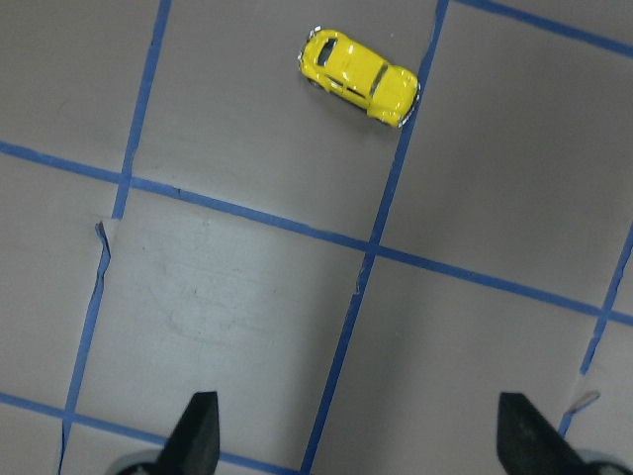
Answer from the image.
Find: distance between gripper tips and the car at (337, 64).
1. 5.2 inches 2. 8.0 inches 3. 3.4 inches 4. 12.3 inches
4.
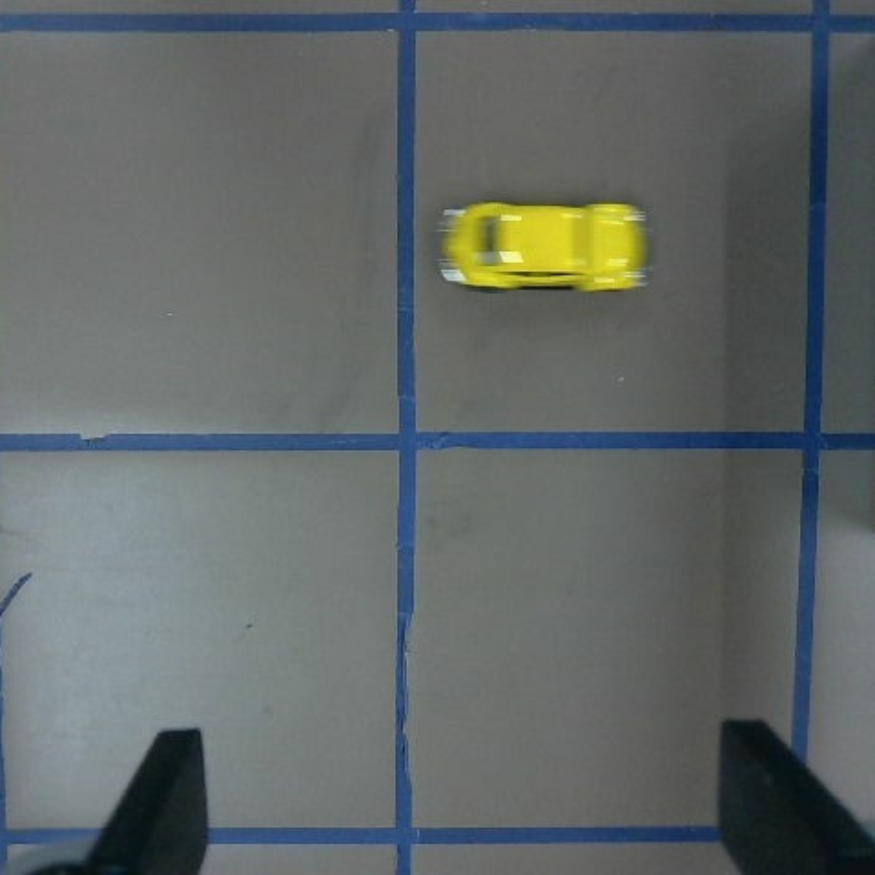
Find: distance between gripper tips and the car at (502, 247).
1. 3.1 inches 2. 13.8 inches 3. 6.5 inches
2.
